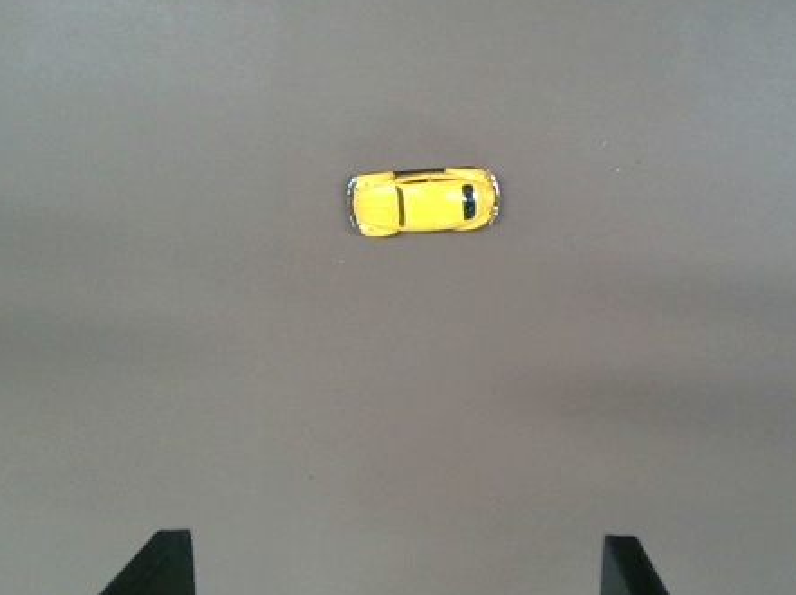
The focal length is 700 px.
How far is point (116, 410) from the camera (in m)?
0.579
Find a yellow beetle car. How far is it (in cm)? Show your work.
Pixel: (432, 199)
Endpoints: (347, 206), (498, 197)
Size in the image = √((498 − 347)² + (206 − 197)²) = 151 px
Real size ≈ 11.2 cm
Distance = focal length × real size ÷ size in the image = 700 × 11.2 ÷ 151 = 51.9 cm
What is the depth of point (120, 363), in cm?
56.8
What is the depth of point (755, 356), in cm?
56.7
